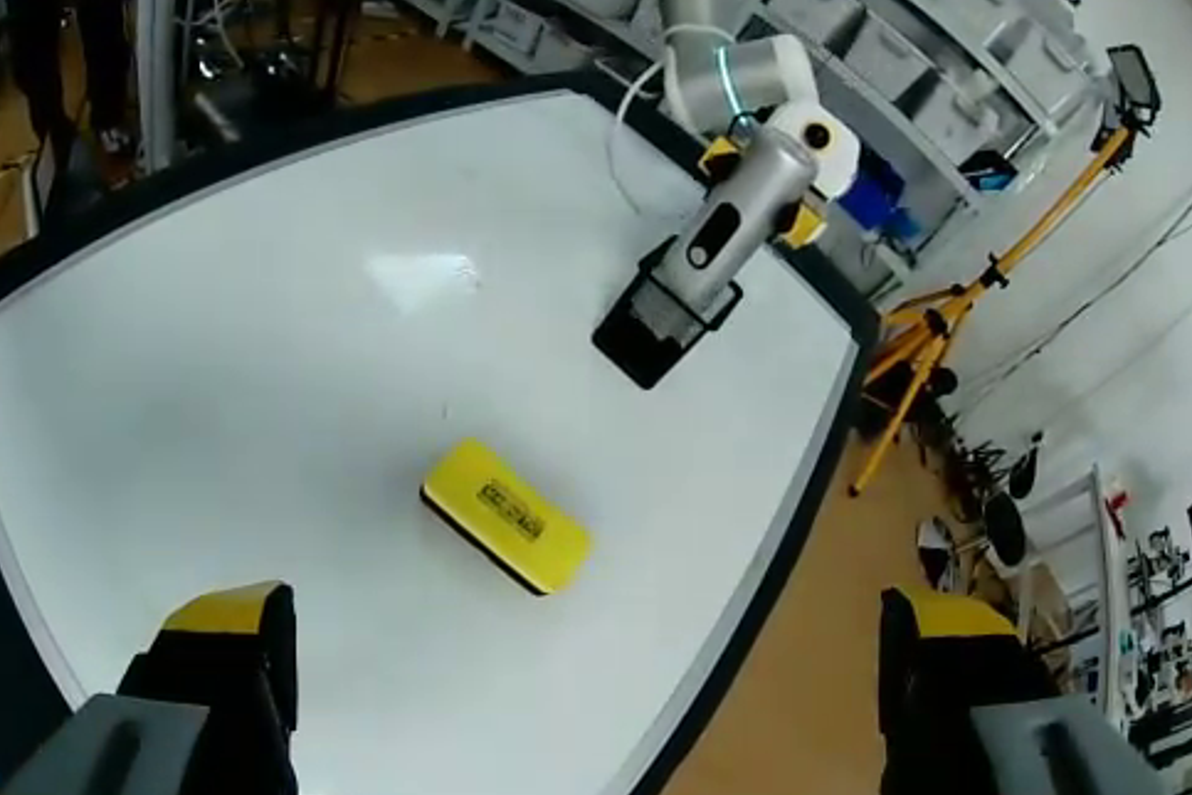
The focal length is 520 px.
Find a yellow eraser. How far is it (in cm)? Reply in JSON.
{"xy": [480, 495], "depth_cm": 31.2}
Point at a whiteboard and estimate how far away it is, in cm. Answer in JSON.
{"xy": [220, 401], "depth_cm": 28.8}
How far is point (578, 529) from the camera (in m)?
0.324
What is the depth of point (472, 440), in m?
0.330
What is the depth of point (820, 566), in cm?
146.1
